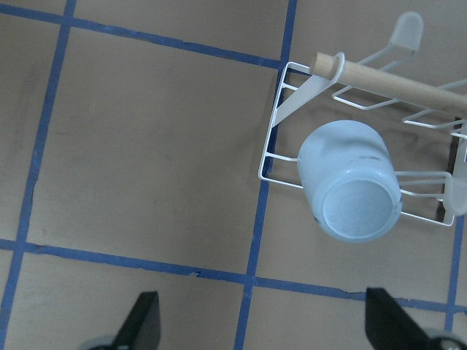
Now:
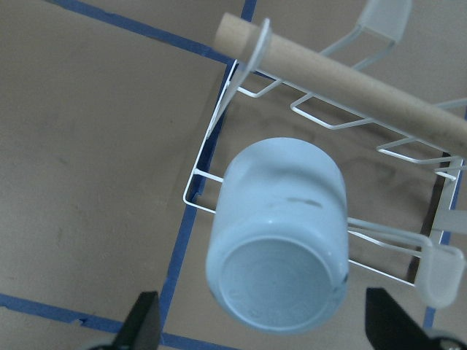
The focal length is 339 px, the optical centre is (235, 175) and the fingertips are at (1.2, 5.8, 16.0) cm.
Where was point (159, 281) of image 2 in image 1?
[248, 239]
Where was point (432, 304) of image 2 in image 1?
[455, 212]
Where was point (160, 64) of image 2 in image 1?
[229, 76]
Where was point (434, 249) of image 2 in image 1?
[453, 179]
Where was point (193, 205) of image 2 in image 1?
[266, 179]
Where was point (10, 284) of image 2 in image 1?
[143, 251]
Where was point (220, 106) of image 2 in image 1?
[278, 102]
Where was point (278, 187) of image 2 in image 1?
[351, 151]
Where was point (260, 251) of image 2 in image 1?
[348, 189]
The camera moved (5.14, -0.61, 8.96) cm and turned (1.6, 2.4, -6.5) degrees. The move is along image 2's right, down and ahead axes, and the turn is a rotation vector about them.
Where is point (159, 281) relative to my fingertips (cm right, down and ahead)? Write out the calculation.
Match in image 1: (248, 239)
Lens distortion: small
Corrected for the turn = (248, 239) rotated by (-1.6, -2.4, 6.5) degrees = (226, 249)
Disparity in x = 226 − 159 = 67 px
Pixels from centre = 226 − 235 = -9 px
Depth = (focal length × move right − pixels from centre × move ahead) / disparity = (339 × 5.14 − (-9) × 8.96) / 67 = (1742.46 − (-80.64)) / 67 = 1823.1 / 67 = 27.2 cm
Right of the camera = (x − centre x) × depth / focal length = (159 − 235) × 27.2 / 339 = -6.1 cm
Down from the camera = (y − centre y) × depth / focal length = (281 − 175) × 27.2 / 339 = 8.5 cm
Offset = (right, down, depth) − fingertips = (-6.1, 8.5, 27.2) − (1.2, 5.8, 16.0) = (-7.3, 2.7, 11.2) cm
Between the fingers? no
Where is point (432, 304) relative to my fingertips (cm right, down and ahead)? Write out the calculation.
Match in image 1: (455, 212)
Lens distortion: small
Corrected for the turn = (455, 212) rotated by (-1.6, -2.4, 6.5) degrees = (430, 244)
Disparity in y = 244 − 304 = -60 px
Pixels from centre = 244 − 175 = 69 px
Depth = (focal length × move down − pixels from centre × move ahead) / disparity = (339 × (-0.61) − 69 × 8.96) / (-60) = (-206.79 − 618.24) / (-60) = -825.03 / (-60) = 13.8 cm
Right of the camera = (x − centre x) × depth / focal length = (432 − 235) × 13.8 / 339 = 8.0 cm
Down from the camera = (y − centre y) × depth / focal length = (304 − 175) × 13.8 / 339 = 5.3 cm
Offset = (right, down, depth) − fingertips = (8.0, 5.3, 13.8) − (1.2, 5.8, 16.0) = (6.8, -0.5, -2.2) cm
Between the fingers? no
